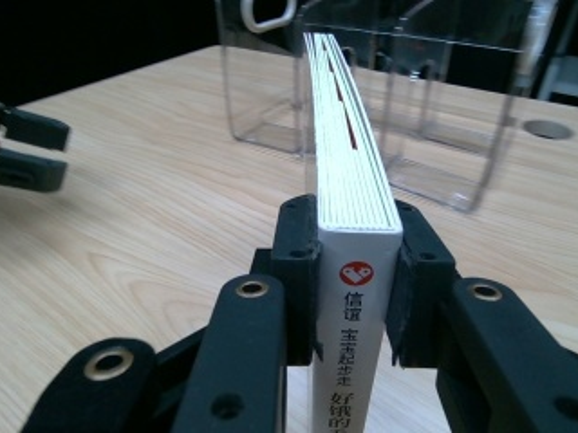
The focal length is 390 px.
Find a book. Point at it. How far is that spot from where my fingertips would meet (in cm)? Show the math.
Where the fingertips would meet: at (344, 239), depth: about 11.2 cm
Book: at (358, 217), depth: about 8.1 cm
Forward = object depth - fingertip depth = 8.1 - 11.2 = -3.1 cm
Right of the fingertips: about 0.0 cm
Down from the fingertips: about -0.6 cm
Distance = sqrt(forward^2 + right^2 + down^2) = sqrt((-3.1)^2 + 0.0^2 + (-0.6)^2) = 3.2 cm
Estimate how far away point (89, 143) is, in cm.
39.3
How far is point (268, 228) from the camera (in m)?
0.28
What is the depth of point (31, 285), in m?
0.24
